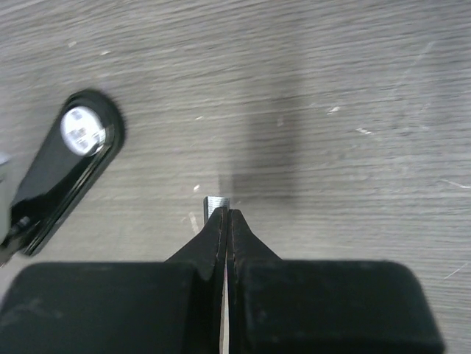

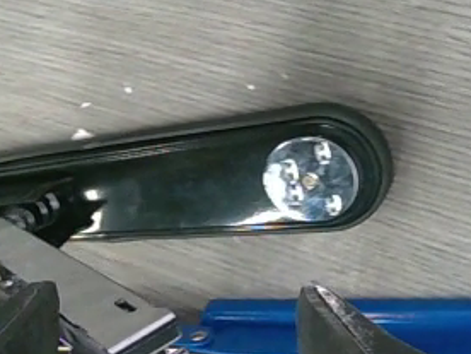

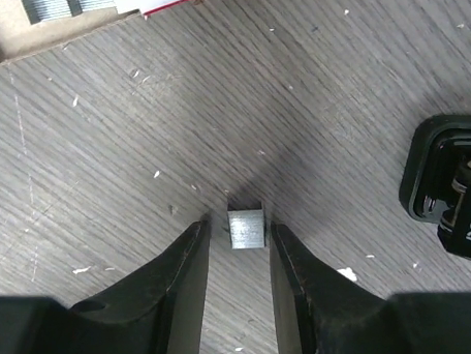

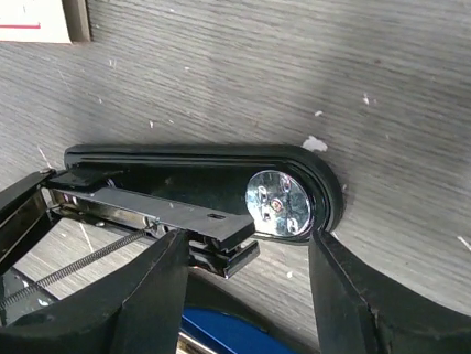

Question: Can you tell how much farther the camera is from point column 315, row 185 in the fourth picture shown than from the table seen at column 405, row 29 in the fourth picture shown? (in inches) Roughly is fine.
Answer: Approx. 1 in.

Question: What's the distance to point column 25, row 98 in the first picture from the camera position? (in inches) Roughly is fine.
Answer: Approx. 7 in.

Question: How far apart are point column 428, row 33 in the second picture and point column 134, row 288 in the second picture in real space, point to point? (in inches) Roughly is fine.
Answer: Approx. 5 in.

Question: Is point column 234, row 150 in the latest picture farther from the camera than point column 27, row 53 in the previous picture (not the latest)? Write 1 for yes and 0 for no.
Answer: 1

